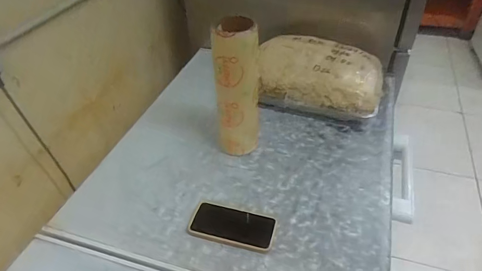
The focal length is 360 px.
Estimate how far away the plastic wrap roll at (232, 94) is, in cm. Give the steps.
Edge pixels: (235, 15), (235, 155)
Real size parallel to the image plane ≈ 30.7 cm
Apparent size = 155 - 15 = 140 px
Depth = focal length × real size / apparent size = 360 × 30.7 / 140 = 78.9 cm
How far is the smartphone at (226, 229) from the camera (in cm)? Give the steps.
Edge pixels: (192, 216), (273, 236)
Real size parallel to the image plane ≈ 16.7 cm
Apparent size = √((273 - 192)² + (236 - 216)²) = 83 px
Depth = focal length × real size / apparent size = 360 × 16.7 / 83 = 72.4 cm
